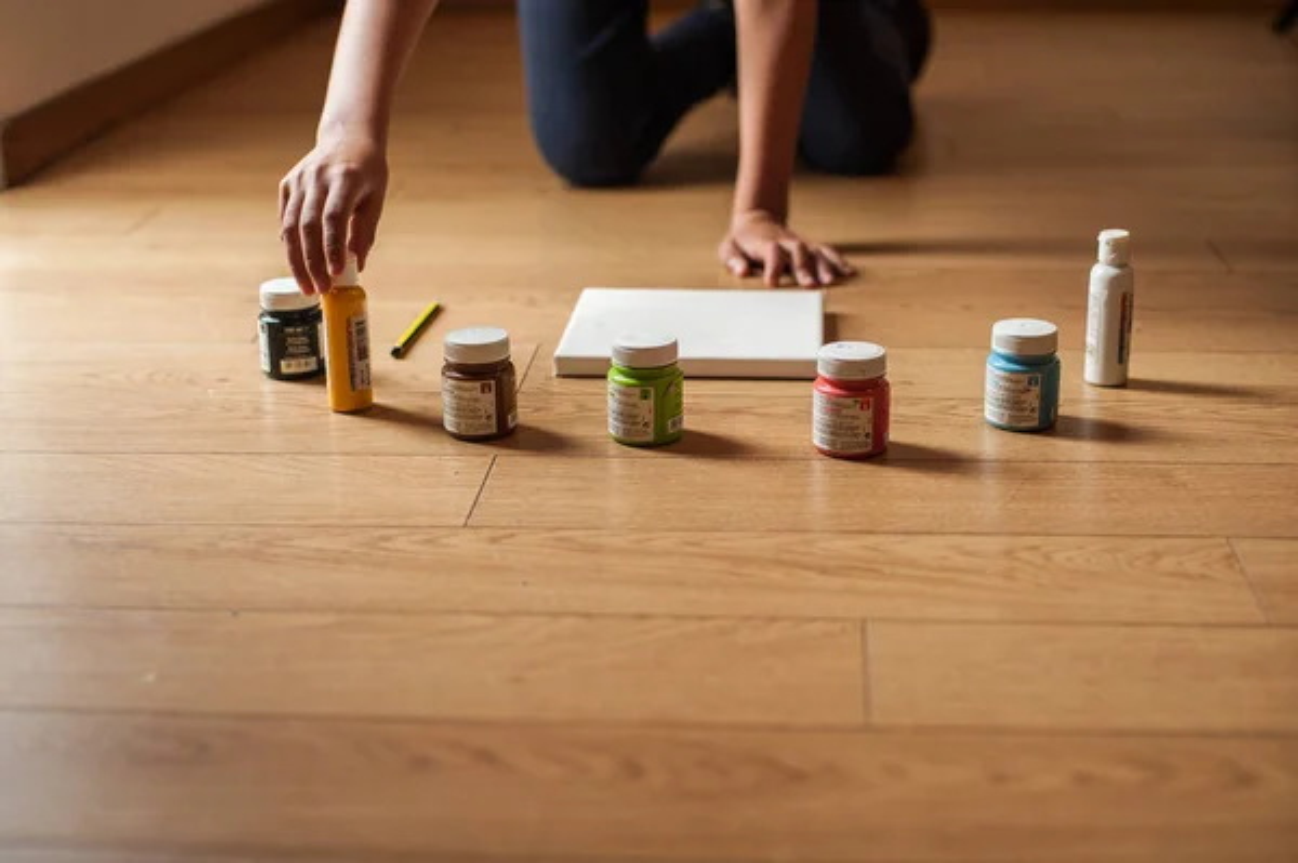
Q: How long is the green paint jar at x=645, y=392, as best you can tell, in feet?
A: 0.2 ft
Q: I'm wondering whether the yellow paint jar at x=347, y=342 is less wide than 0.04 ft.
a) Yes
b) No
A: b
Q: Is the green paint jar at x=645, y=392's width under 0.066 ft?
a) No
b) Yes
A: a
